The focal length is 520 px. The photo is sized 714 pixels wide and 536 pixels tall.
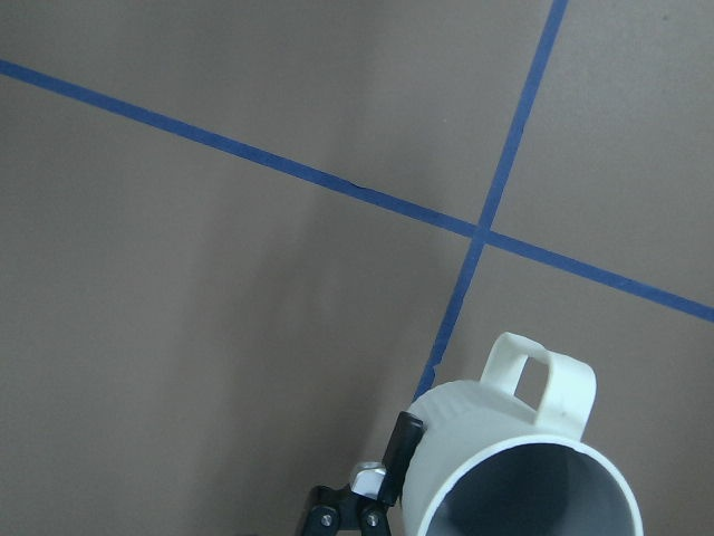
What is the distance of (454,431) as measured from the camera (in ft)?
0.628

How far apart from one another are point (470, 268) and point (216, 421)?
21.8 cm

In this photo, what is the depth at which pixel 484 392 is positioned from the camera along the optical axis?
0.737 ft

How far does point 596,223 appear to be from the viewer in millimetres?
373

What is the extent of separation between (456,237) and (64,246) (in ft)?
0.939

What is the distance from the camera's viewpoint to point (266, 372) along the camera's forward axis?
1.256 feet

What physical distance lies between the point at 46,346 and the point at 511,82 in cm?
39.0

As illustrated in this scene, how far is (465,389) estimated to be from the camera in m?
0.226

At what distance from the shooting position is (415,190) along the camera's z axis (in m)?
0.373

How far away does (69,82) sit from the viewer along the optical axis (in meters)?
0.372

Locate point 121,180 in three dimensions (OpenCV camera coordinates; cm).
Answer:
(-17.1, -6.6, 37.6)

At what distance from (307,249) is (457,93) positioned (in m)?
0.155

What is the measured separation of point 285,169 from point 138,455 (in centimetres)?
23.9

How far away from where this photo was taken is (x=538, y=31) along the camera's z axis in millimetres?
365

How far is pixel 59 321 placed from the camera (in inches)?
15.06

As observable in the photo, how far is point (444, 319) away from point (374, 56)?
0.195 m

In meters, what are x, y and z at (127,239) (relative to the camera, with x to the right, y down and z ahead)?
(-0.167, -0.023, 0.378)

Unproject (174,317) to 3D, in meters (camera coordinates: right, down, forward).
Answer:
(-0.134, 0.034, 0.381)
